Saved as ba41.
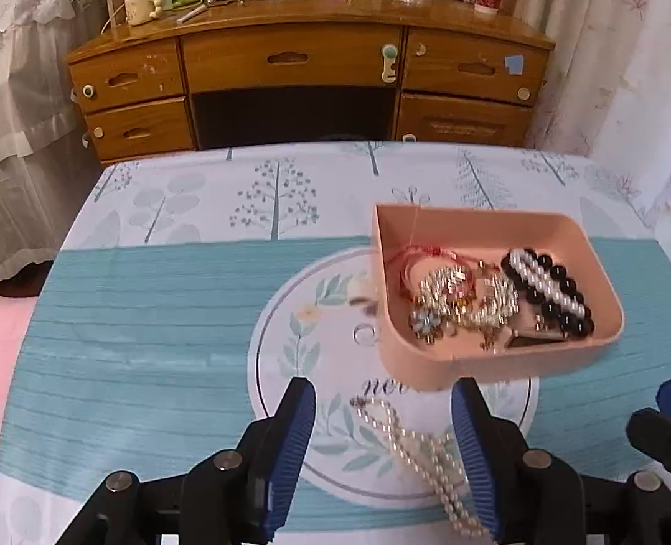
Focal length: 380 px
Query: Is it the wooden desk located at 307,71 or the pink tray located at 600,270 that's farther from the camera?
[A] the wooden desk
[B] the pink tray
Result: [A]
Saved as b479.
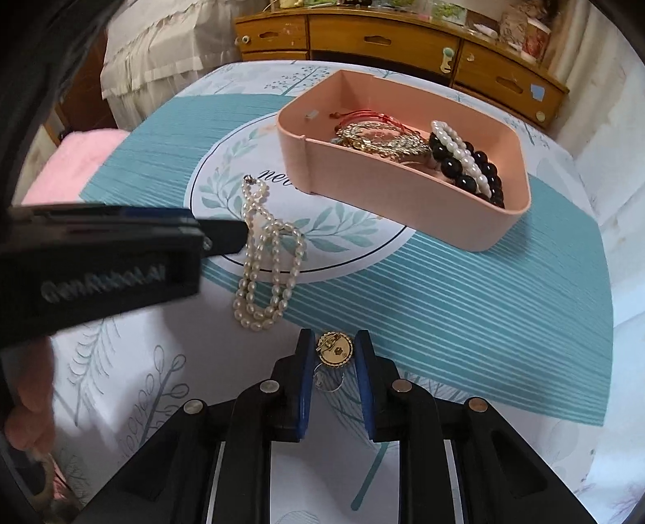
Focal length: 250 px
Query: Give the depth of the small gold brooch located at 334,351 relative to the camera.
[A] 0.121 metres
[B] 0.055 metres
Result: [A]
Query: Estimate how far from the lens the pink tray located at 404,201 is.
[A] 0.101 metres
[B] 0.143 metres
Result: [B]
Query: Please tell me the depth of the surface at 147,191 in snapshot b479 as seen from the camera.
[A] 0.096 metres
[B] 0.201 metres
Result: [B]
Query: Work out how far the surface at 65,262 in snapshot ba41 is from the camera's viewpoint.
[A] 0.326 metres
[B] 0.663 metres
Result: [A]
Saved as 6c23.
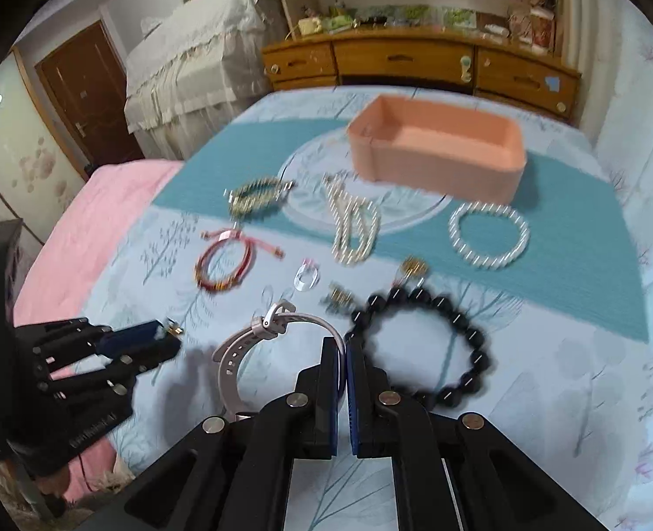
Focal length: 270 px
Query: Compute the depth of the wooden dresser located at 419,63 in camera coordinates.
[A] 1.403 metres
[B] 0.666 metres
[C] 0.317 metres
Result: [B]
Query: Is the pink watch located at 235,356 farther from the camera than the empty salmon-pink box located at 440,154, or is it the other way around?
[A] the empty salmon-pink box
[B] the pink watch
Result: [A]
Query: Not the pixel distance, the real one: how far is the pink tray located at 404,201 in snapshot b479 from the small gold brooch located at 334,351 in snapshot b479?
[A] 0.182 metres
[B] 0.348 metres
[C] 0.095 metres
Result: [C]
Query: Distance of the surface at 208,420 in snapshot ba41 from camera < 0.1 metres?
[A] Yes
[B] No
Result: [B]
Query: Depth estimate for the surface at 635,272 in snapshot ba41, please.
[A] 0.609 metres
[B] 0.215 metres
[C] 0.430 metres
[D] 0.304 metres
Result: [D]
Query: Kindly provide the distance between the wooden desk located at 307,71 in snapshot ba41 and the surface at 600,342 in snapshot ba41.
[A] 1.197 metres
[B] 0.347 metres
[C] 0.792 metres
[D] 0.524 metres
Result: [C]
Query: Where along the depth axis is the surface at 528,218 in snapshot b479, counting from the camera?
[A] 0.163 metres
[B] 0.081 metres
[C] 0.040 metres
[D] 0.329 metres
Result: [A]
